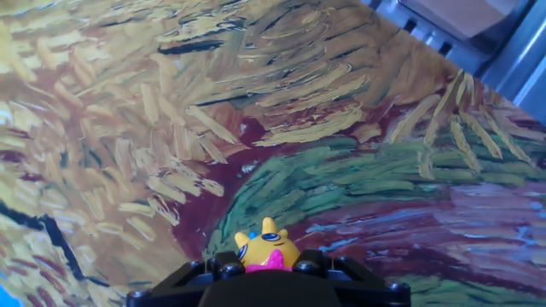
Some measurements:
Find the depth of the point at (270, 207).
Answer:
0.370 m.
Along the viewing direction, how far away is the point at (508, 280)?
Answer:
0.363 m.
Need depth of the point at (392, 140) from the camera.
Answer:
0.367 m.
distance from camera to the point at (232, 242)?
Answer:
0.372 m.
